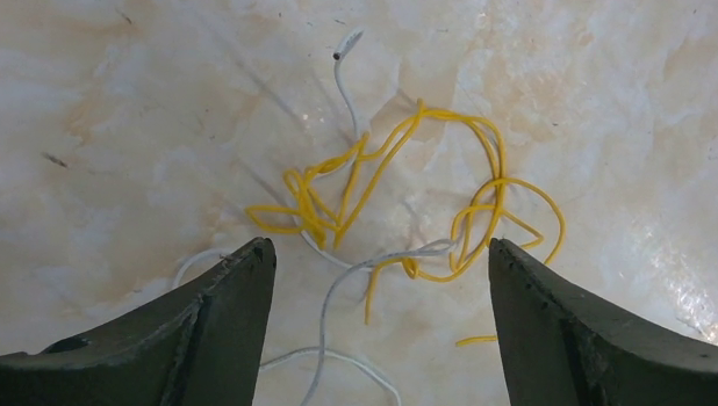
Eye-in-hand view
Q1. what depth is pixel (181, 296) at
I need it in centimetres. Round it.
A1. 10 centimetres

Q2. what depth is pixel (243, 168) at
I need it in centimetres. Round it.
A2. 19 centimetres

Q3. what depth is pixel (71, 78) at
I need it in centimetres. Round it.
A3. 18 centimetres

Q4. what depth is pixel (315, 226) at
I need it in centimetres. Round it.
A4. 20 centimetres

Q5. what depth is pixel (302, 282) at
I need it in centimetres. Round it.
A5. 21 centimetres

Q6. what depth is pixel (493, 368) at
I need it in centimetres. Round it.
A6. 24 centimetres

